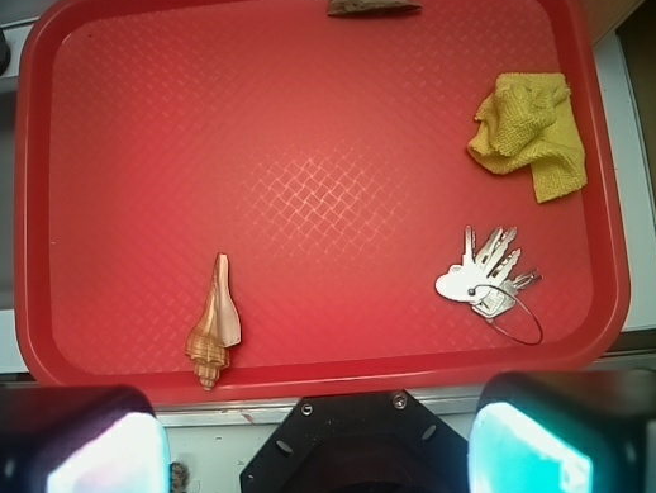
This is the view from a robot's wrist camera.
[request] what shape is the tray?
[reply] rectangle with rounded corners
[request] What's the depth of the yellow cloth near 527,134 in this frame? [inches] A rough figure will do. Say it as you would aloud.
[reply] eleven inches
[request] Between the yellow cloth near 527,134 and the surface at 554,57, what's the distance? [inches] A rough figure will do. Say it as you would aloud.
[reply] three inches
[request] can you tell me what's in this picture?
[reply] a red tray seen from above with a crumpled yellow cloth, a bunch of keys on a ring, a spiral seashell and a brownish piece at the top edge, with the gripper at the bottom.
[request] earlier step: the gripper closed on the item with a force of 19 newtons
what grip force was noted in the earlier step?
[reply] the gripper closed with a force of 19 newtons.
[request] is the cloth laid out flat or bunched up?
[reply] bunched up
